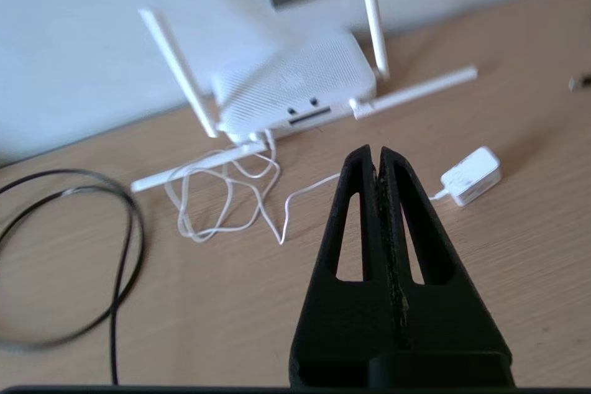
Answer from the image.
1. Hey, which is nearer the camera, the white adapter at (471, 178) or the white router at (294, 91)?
white adapter
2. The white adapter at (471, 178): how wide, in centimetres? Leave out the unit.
6.1
